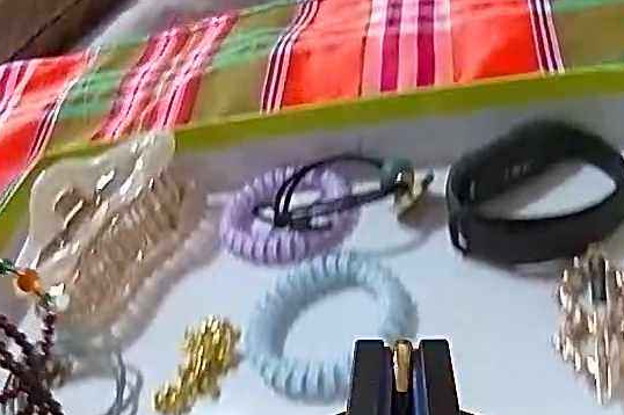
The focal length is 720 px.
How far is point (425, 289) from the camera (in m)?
0.23
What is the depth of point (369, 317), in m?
0.23
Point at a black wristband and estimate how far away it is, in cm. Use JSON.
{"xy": [529, 151], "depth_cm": 25.3}
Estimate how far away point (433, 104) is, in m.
0.27
